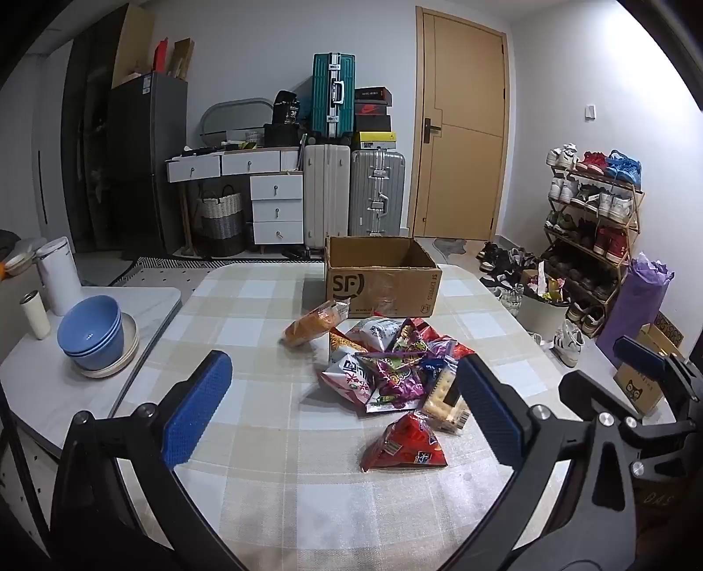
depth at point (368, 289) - 53.9 centimetres
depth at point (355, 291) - 54.0 centimetres
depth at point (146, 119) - 152.3 centimetres
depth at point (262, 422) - 35.8 centimetres
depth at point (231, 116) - 203.0 centimetres
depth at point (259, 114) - 204.5 centimetres
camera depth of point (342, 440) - 33.7 centimetres
